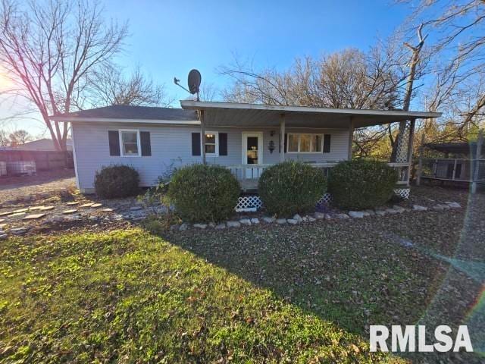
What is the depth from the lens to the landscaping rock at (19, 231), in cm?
434.8
